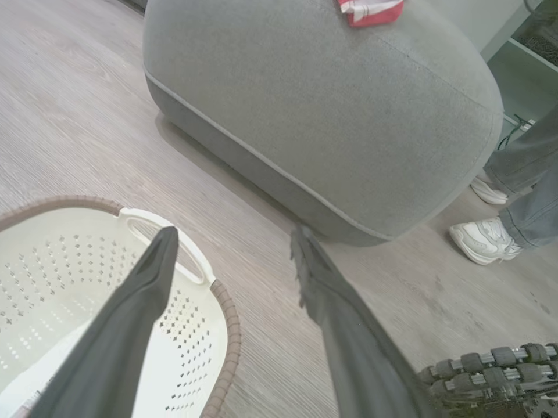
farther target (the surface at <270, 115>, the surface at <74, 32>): surface at <74, 32>
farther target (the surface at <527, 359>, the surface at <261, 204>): surface at <261, 204>
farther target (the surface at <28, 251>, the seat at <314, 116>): seat at <314, 116>
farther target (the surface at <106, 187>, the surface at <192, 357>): surface at <106, 187>
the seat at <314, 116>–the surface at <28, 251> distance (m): 0.38
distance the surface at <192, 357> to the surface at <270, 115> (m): 0.35
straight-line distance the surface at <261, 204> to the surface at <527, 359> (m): 0.44
